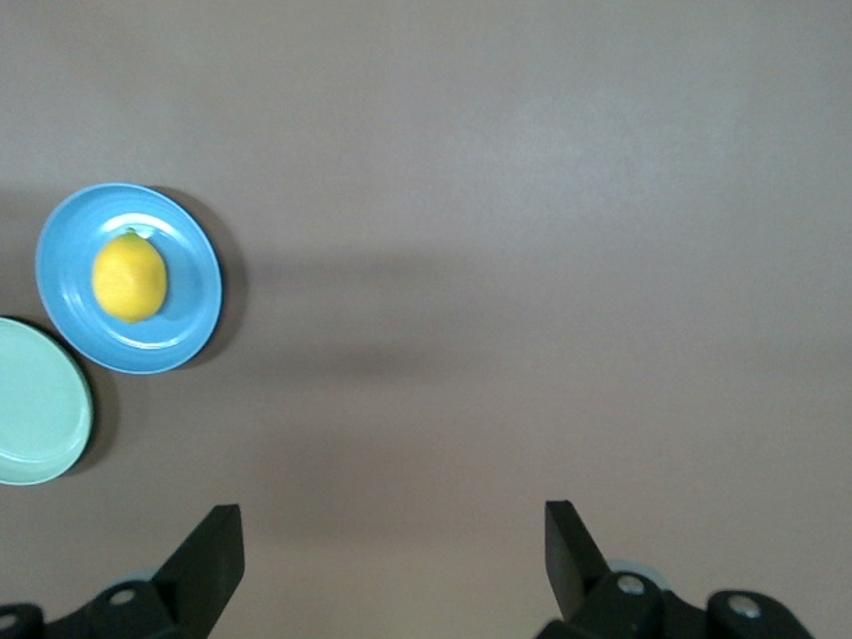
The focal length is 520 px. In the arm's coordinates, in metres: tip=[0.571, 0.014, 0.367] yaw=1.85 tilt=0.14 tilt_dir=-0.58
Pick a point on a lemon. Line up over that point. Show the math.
Lemon: pixel (128, 272)
Going straight down, the gripper lands at: (453, 305)
Offset right in the image ≈ -0.305 m
Offset up in the image ≈ 0.041 m
Image right, in the arm's axes = (cos(yaw), sin(yaw)) = (cos(1.85), sin(1.85)) = (-0.276, 0.961)
Image up, in the arm's axes = (-sin(yaw), cos(yaw)) = (-0.961, -0.276)
Move = offset right · image right + offset up · image up = -0.305 · (-0.276, 0.961) + 0.041 · (-0.961, -0.276) = (0.045, -0.304) m
Target = tip + move = (0.571, 0.014) + (0.045, -0.304) = (0.616, -0.290) m
Distance to move = √(0.045² + (-0.304)²) = 0.307 m
Lined up before the move (within 0.02 m)? 0.307 ≥ 0.02, so no
